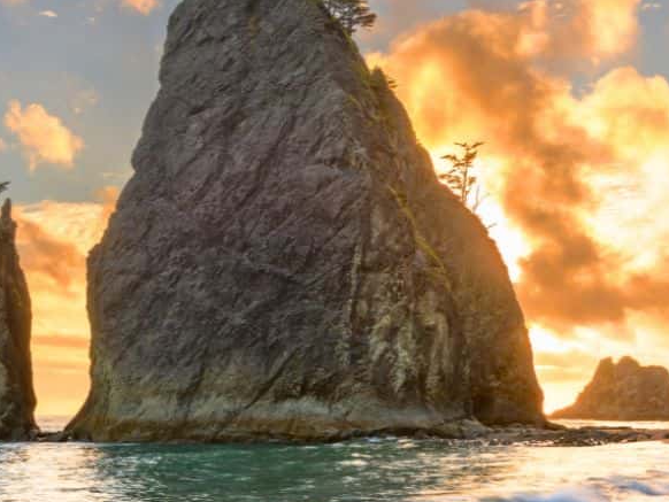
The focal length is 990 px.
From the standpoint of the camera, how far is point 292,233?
73.5 metres

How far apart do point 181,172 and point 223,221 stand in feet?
20.6

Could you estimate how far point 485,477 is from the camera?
34.0 m

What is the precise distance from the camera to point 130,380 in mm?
73701

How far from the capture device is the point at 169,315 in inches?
2925

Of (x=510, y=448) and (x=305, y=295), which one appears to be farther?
(x=305, y=295)

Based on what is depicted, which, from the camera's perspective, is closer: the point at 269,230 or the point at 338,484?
the point at 338,484

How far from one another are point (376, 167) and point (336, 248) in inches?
298

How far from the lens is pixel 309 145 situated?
248 feet

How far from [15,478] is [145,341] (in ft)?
124

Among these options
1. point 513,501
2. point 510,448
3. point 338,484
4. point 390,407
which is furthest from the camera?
point 390,407

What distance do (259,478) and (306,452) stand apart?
20027 mm

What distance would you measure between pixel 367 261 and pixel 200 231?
1367 cm

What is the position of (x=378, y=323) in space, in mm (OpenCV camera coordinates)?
(3020, 5041, 70166)

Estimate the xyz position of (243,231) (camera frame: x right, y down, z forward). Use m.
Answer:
(-6.94, -1.47, 74.94)

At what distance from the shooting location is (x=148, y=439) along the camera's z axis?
70845 millimetres

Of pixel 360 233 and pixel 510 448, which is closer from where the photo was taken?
pixel 510 448

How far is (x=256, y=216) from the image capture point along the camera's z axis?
7486 cm

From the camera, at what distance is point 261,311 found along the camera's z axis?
72.2 meters

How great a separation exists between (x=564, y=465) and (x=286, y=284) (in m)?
34.8

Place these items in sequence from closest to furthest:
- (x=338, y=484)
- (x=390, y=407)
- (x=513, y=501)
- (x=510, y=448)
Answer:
(x=513, y=501) < (x=338, y=484) < (x=510, y=448) < (x=390, y=407)

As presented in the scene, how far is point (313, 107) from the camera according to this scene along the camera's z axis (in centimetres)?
7642

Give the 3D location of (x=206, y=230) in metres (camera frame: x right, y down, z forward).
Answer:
(-9.90, -1.58, 76.05)
